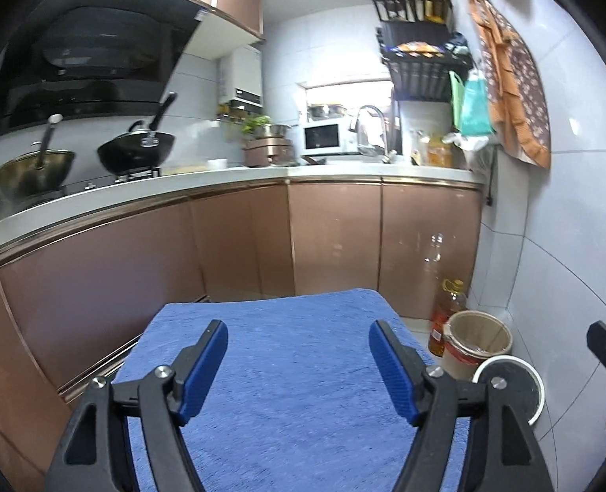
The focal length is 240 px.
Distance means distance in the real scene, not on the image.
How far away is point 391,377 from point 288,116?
5.948 ft

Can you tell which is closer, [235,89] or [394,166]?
[394,166]

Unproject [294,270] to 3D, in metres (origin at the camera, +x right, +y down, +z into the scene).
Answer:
(-0.042, 0.129, 1.268)

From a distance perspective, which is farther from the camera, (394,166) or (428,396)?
(394,166)

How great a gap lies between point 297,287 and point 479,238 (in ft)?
3.102

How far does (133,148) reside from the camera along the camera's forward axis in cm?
58.8

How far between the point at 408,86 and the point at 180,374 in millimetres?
1478

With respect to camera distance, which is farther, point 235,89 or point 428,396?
point 235,89

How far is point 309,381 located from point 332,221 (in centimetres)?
84.3

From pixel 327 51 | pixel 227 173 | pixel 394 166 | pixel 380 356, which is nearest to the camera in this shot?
pixel 380 356

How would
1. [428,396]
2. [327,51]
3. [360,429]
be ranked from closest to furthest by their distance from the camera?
1. [428,396]
2. [360,429]
3. [327,51]

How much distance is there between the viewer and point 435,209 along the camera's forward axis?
2.932 ft

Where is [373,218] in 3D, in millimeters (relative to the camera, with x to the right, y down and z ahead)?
(305, -119, 1024)

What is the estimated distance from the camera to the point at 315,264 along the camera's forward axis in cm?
120.6

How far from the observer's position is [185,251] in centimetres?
63.4

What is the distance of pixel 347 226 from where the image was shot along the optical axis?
3.545 ft

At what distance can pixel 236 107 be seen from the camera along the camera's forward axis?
135.4 cm

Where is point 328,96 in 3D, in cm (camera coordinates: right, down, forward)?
(19.0, -110.6, 154.2)

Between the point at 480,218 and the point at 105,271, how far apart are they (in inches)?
49.62

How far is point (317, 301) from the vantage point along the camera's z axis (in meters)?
0.575

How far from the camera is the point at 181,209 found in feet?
1.983

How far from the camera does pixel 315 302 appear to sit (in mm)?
571

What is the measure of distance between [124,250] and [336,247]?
35.00 inches
